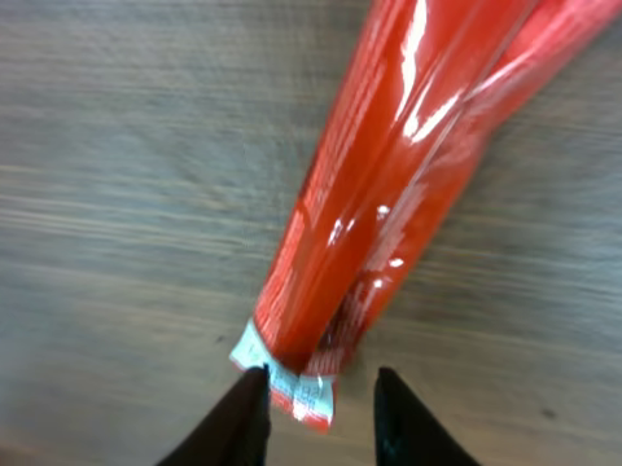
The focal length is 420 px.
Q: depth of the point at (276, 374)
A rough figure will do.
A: About 11 centimetres
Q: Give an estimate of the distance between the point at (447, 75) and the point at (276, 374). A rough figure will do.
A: About 8 centimetres
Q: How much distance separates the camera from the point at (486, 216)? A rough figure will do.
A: About 8 centimetres
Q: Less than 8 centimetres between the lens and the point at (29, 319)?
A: No
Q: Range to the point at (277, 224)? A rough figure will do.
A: About 9 centimetres
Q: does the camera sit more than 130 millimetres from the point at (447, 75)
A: No
